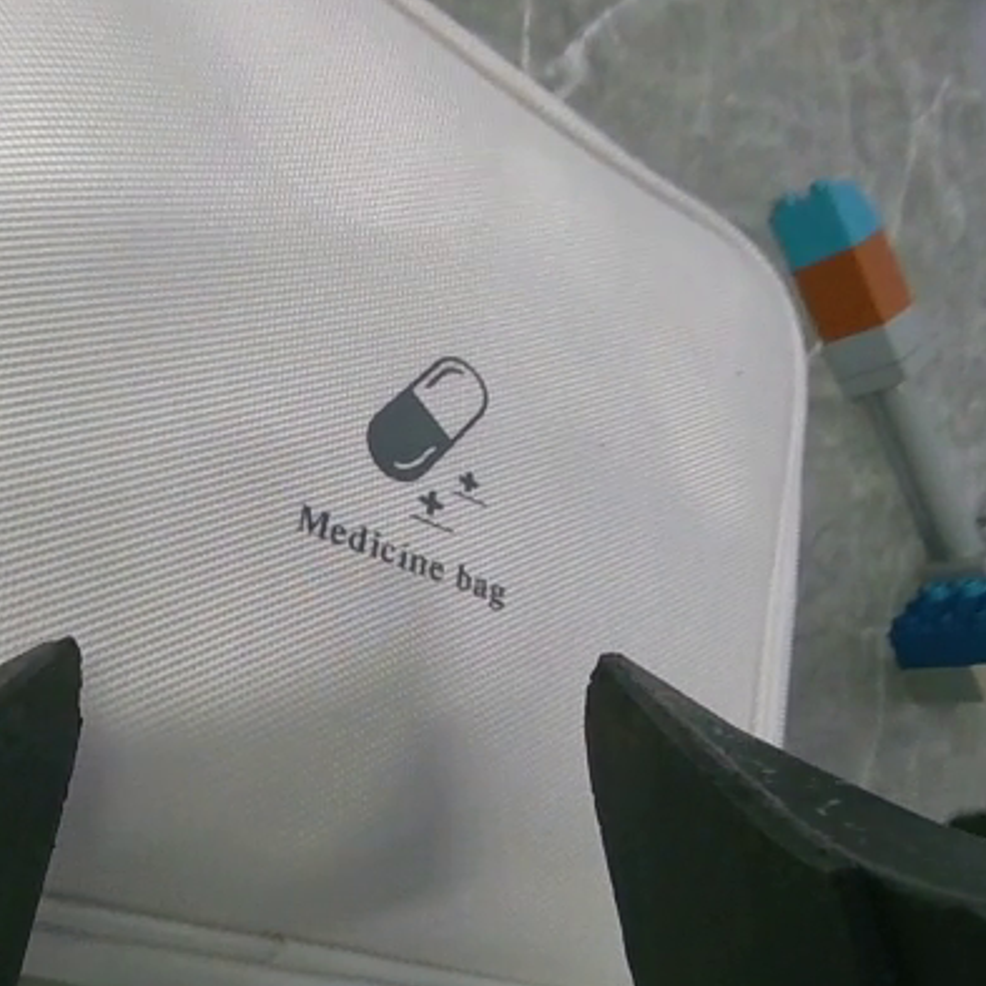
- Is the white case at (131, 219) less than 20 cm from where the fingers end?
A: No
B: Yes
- B
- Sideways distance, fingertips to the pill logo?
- right: 1.6 cm
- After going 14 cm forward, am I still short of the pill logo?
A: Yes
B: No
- B
